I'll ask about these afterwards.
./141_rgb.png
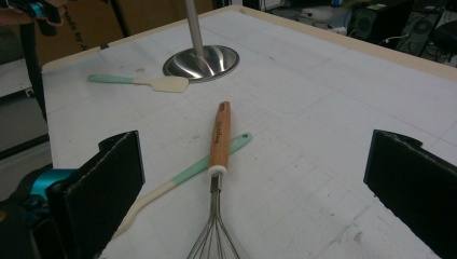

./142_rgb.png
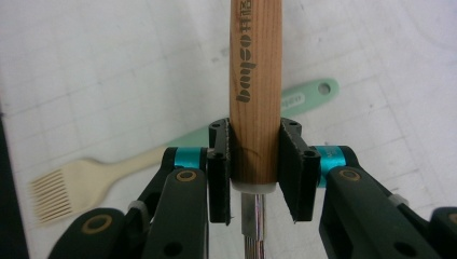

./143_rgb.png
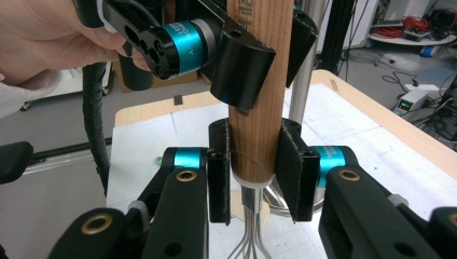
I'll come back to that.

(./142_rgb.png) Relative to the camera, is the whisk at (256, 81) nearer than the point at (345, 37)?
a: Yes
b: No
a
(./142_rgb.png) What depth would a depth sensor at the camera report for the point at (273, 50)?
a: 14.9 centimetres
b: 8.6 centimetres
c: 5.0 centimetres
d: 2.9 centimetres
b
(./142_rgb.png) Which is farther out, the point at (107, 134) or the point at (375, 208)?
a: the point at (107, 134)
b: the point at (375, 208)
a
